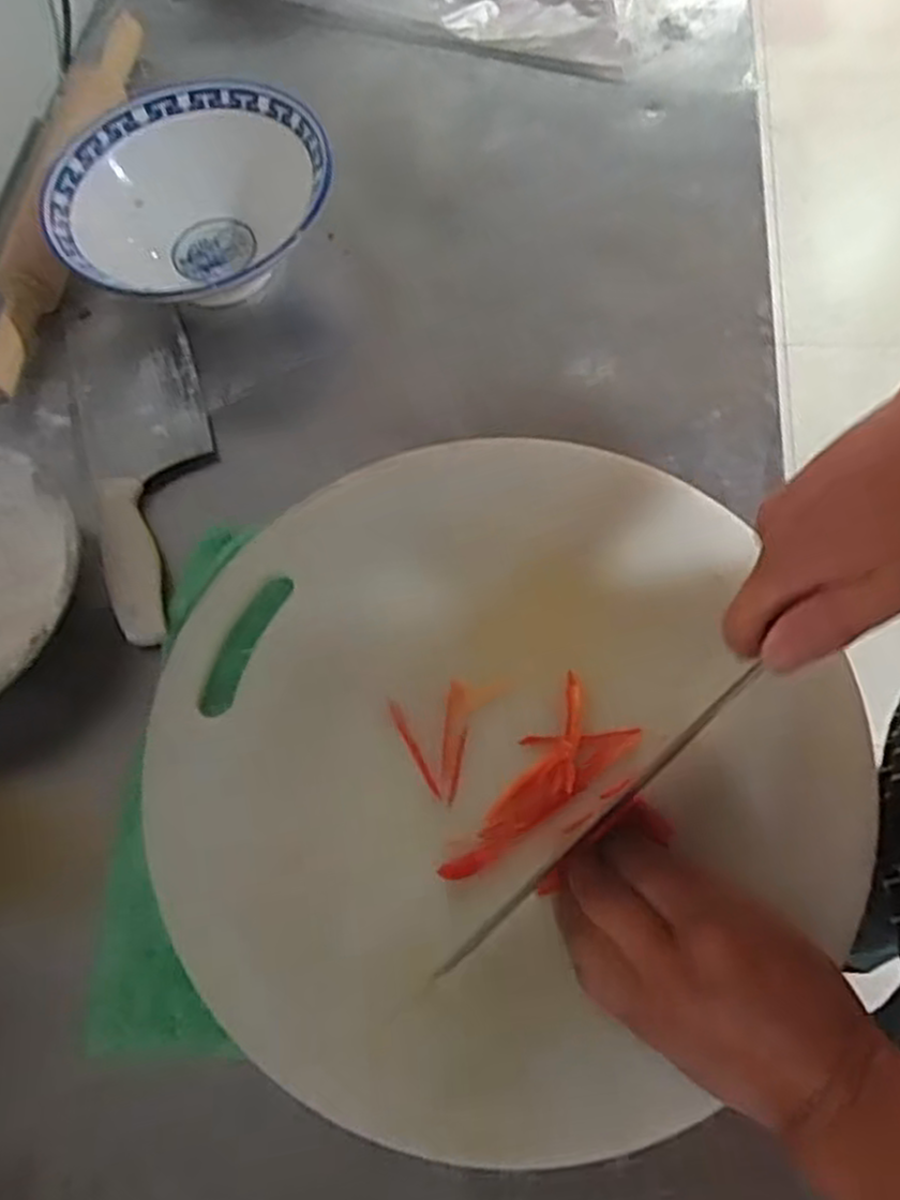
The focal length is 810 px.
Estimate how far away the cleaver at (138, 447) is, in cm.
53.3
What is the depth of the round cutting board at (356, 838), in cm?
42.4
